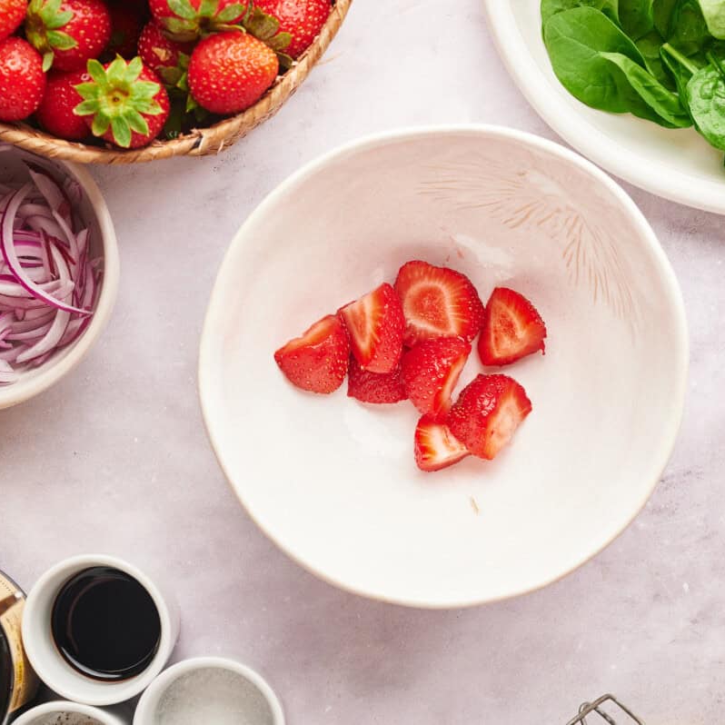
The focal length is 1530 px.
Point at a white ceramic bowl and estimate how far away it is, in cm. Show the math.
Position in the image: (370, 451)
Edges: (278, 541), (618, 189)
Apparent size = √((618 - 278)² + (541 - 189)²) = 489 px
Real size ≈ 16.6 cm
Distance = focal length · real size / apparent size = 1530 · 16.6 / 489 = 51.9 cm
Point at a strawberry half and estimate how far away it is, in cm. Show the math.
Position in the image: (375, 329)
Edges: (373, 290), (377, 372)
Apparent size = √((377 - 373)² + (372 - 290)²) = 82 px
Real size ≈ 2.8 cm
Distance = focal length · real size / apparent size = 1530 · 2.8 / 82 = 52.2 cm
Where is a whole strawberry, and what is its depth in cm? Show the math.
Position in the image: (123, 103)
Edges: (86, 67), (158, 133)
Apparent size = √((158 - 86)² + (133 - 67)²) = 98 px
Real size ≈ 3.0 cm
Distance = focal length · real size / apparent size = 1530 · 3.0 / 98 = 46.8 cm
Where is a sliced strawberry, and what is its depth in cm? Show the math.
Position in the image: (437, 303)
Edges: (397, 274), (479, 331)
Apparent size = √((479 - 397)² + (331 - 274)²) = 100 px
Real size ≈ 3.4 cm
Distance = focal length · real size / apparent size = 1530 · 3.4 / 100 = 52.0 cm
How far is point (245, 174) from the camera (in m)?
0.54
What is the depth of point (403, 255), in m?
0.54
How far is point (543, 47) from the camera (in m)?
0.53
